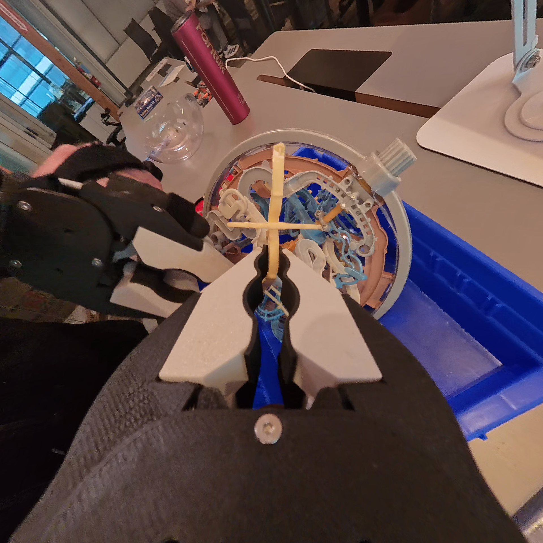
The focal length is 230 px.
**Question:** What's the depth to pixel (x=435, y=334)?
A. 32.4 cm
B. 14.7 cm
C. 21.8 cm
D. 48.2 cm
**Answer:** C

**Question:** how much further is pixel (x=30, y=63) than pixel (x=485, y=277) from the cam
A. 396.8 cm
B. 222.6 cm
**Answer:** A

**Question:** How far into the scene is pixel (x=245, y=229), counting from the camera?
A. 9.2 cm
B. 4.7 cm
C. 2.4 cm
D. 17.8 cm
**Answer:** D

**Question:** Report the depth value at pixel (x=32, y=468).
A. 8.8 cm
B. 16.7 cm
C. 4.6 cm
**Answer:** B

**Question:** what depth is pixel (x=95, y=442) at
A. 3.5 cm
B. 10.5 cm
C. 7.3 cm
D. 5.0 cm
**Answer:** D

